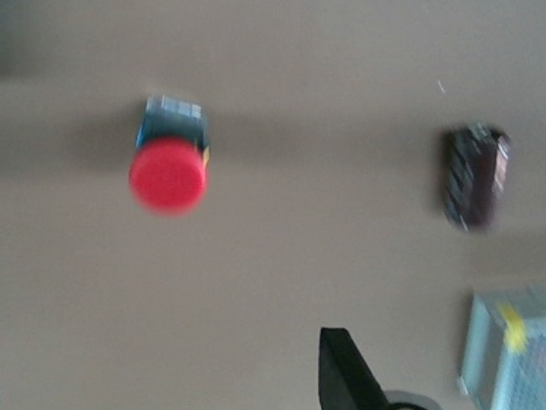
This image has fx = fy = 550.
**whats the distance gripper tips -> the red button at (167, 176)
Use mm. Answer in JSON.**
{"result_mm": 112}

